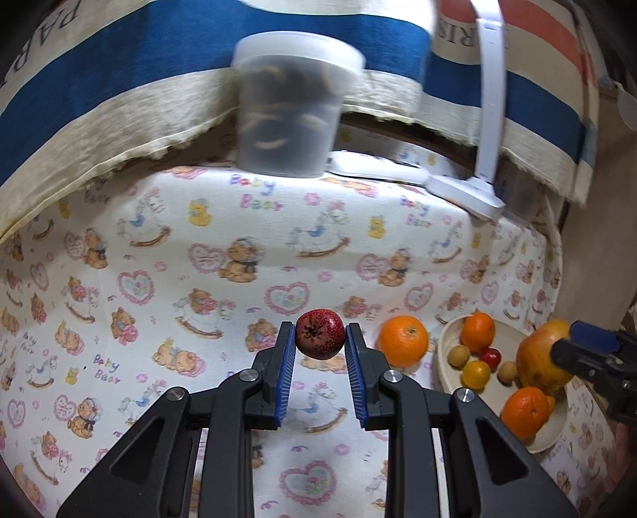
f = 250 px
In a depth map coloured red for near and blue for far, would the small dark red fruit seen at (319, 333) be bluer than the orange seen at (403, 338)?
no
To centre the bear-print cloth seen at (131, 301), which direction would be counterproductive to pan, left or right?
right
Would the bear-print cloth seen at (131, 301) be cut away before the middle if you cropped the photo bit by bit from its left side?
yes
